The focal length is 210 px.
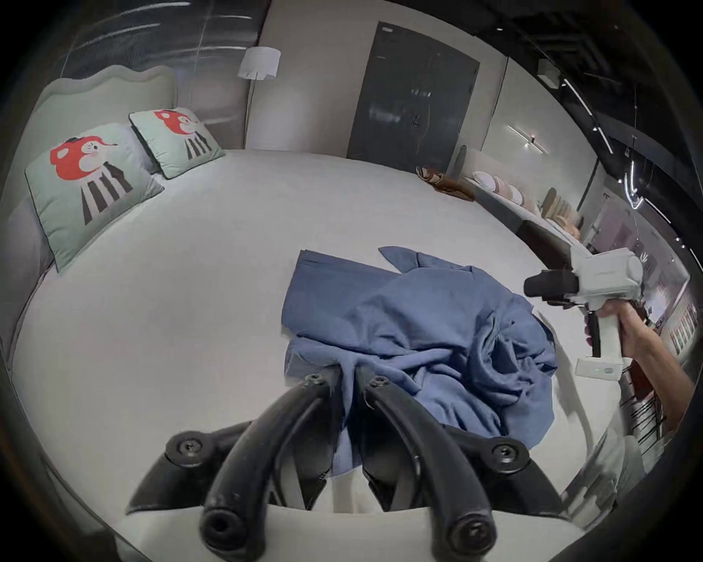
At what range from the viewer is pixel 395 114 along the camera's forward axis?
2085 mm

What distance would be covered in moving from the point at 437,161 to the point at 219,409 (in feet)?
10.895

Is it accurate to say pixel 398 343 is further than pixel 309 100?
No

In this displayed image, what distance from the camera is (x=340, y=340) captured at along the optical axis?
19.1cm

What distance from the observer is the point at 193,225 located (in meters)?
0.322

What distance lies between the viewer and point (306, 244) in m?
0.338

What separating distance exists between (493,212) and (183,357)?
258.9 cm

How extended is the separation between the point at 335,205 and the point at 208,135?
858 millimetres

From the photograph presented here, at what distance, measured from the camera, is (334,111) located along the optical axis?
2.009m

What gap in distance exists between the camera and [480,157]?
7.463ft

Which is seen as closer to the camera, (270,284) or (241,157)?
(270,284)

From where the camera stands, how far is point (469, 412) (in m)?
0.143

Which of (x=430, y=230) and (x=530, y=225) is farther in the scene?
(x=530, y=225)

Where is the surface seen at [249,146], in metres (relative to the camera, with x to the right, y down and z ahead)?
(-1.341, -1.744, 2.139)

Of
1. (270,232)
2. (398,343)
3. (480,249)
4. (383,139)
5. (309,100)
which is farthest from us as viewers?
(383,139)

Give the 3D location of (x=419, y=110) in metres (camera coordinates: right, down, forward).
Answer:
(0.877, -2.225, 2.038)

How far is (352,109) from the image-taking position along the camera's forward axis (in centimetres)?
202.0

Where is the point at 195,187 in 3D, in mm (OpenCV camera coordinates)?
(-469, -279, 468)

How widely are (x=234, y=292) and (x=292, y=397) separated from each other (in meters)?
0.206

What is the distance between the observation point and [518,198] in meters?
2.265

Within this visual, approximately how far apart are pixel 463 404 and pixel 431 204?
0.686 metres

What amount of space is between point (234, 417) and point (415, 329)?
0.616ft

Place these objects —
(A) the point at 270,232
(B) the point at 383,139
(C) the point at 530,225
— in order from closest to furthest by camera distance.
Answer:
(A) the point at 270,232
(C) the point at 530,225
(B) the point at 383,139
